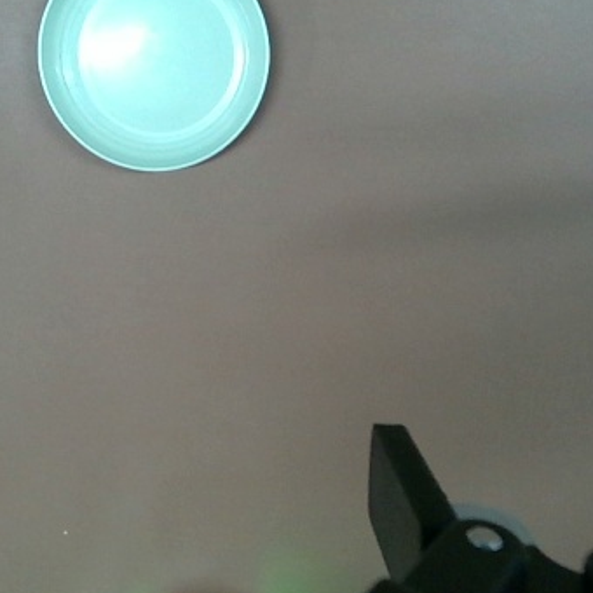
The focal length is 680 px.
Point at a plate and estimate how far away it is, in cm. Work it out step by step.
Location: (152, 30)
Edges: (39, 52), (269, 52)
Size in the image = 269 - 39 = 230 px
Actual size: about 19.7 cm
Distance = focal length * actual size / size in the image = 680 * 19.7 / 230 = 58.2 cm
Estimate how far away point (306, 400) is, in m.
0.666
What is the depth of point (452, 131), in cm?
61.0
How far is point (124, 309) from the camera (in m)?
0.650
